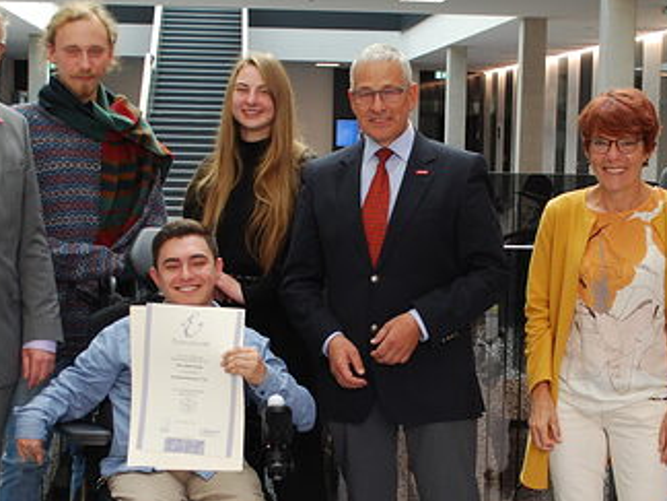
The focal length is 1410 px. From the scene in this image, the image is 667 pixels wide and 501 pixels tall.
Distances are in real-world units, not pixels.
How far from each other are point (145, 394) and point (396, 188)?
2.95 ft

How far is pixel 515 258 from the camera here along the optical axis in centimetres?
730

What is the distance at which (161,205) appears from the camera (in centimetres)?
460

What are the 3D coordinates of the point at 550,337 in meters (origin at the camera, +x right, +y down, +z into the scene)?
(0.57, 0.23, 3.68)

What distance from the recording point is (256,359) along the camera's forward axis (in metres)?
3.79

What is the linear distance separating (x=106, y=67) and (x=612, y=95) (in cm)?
158

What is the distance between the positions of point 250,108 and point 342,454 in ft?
3.58

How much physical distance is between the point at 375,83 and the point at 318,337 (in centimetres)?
71

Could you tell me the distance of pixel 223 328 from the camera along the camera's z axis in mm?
3869

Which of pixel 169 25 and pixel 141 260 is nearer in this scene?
pixel 141 260

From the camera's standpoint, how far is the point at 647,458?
11.7ft

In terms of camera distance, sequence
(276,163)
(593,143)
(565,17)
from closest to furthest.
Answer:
(593,143)
(276,163)
(565,17)

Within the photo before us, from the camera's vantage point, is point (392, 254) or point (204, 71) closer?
point (392, 254)

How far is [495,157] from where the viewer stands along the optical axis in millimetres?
35963

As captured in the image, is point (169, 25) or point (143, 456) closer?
point (143, 456)

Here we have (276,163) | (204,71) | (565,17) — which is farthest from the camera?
(204,71)

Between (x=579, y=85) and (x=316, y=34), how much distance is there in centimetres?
632

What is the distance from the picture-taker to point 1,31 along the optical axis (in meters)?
3.84

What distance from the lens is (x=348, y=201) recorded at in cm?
395

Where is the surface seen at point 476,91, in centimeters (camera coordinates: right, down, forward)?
(389, -430, 3854)

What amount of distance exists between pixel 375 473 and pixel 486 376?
3.29m

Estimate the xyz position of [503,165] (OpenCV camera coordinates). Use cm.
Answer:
(421, -208, 3501)

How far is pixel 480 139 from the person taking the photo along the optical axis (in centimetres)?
3810
